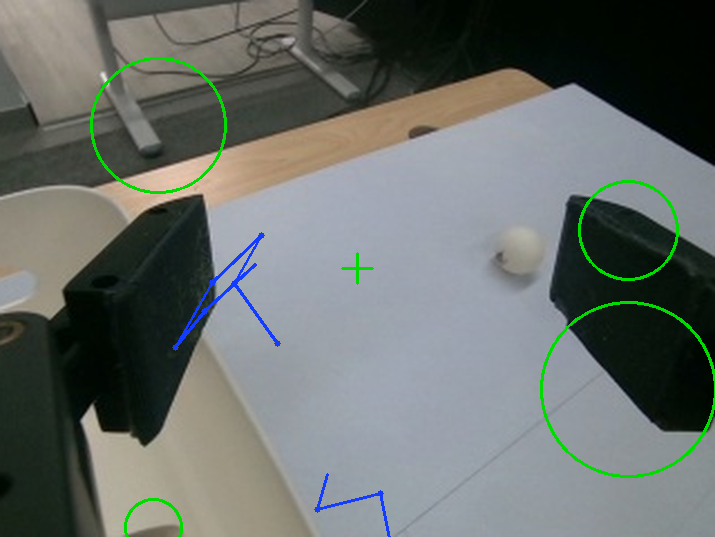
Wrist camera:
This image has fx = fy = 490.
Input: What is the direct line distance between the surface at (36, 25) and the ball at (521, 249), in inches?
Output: Estimated: 98.4 inches.
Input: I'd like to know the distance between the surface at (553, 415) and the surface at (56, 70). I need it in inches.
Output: About 85.2 inches, straight-line.
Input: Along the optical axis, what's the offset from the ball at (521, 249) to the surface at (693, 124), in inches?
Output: The surface at (693, 124) is farther by 29.3 inches.
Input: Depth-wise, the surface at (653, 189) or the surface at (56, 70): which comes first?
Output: The closer one is the surface at (653, 189).
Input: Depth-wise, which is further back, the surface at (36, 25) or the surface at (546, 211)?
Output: The surface at (36, 25), it's more distant.
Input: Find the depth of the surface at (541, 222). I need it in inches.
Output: Looks like 18.6 inches.
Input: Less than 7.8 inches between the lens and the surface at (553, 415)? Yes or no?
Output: No.
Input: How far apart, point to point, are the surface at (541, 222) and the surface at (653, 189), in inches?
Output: Straight line: 6.4 inches.
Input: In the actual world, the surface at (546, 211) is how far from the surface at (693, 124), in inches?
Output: Around 36.6 inches.
